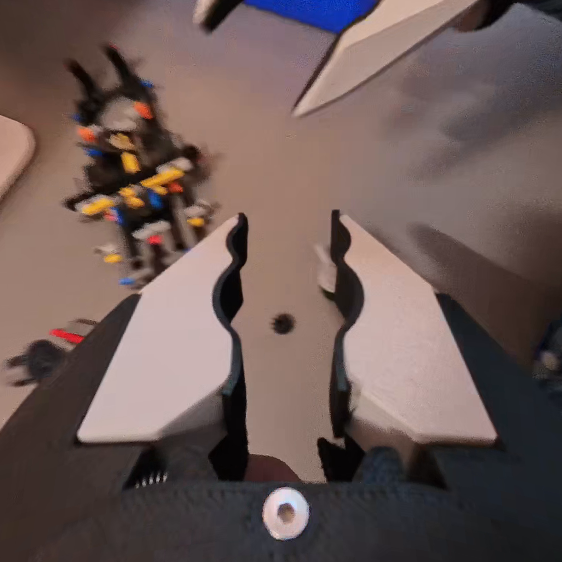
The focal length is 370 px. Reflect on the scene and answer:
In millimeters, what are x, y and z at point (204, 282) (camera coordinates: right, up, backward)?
(-20, 0, -98)

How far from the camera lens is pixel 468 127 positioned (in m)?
0.267

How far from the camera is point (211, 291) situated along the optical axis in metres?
0.095

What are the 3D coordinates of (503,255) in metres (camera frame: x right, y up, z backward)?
(0.147, 0.019, -0.240)

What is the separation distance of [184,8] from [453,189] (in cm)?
29.4

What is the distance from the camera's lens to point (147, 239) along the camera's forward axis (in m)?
0.258

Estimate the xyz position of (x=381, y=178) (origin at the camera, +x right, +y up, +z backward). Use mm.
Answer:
(74, 77, -264)

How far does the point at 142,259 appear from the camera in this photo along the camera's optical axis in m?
0.258

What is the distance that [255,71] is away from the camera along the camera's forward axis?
0.988ft

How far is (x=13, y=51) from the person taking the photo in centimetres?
33.3

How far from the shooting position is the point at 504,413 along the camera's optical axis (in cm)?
6.7

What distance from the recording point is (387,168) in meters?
0.265

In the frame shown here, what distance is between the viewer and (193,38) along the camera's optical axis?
31.8cm
